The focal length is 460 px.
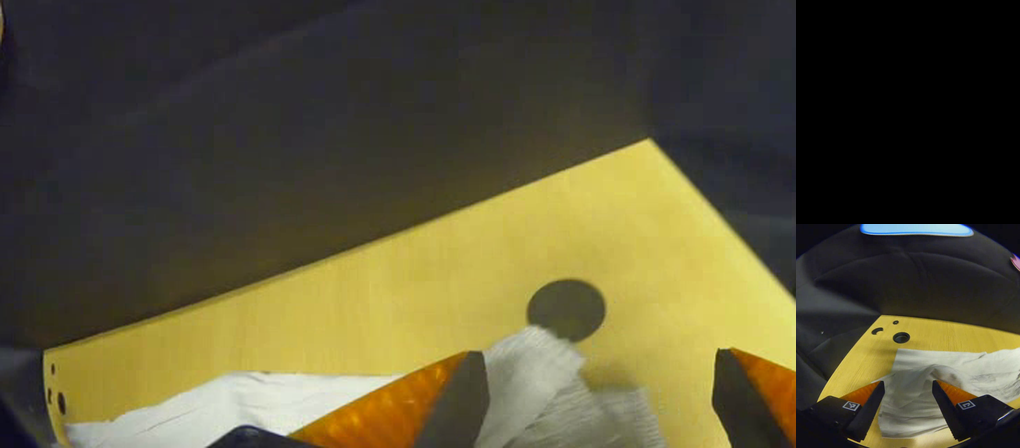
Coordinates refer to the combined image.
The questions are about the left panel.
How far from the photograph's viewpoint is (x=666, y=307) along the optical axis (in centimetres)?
25.8

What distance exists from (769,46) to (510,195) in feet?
0.879

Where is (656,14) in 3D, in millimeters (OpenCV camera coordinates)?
(155, -154, 220)

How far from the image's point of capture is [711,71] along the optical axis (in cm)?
25.8

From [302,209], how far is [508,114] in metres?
0.179

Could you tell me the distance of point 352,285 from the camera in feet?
1.282

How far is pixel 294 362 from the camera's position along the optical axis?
363 millimetres

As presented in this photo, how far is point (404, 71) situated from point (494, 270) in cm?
18.3

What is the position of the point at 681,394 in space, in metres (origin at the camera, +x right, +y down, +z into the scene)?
(0.158, 0.128, 0.217)

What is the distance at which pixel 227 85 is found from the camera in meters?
0.246

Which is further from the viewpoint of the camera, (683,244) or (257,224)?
(257,224)

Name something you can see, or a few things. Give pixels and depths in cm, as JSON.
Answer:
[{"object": "table", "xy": [369, 312], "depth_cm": 36.6}]

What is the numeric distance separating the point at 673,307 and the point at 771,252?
31.9 cm

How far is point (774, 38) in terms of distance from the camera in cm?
22.0

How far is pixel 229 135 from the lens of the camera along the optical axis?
0.909ft

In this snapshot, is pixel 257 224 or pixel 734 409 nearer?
pixel 734 409

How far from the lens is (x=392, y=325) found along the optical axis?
0.348 meters

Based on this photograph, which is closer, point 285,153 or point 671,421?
point 671,421
